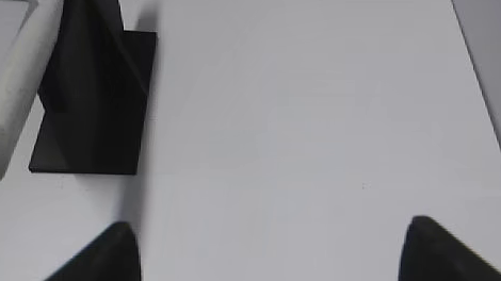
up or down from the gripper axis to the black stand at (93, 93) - down
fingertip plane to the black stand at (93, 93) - 0.267 metres
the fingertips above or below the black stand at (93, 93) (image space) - below
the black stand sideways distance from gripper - left 0.125 metres
